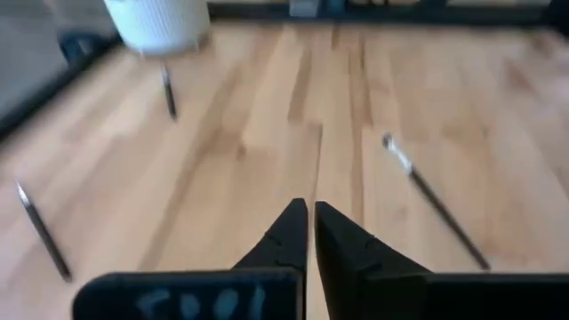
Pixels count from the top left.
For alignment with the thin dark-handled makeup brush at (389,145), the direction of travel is right.
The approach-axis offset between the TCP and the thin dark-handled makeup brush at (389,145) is 20 centimeters.
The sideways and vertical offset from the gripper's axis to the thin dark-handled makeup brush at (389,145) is 10 centimeters right and 3 centimeters down.
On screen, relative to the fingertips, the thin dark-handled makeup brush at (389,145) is higher.
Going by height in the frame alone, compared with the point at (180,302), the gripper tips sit higher.
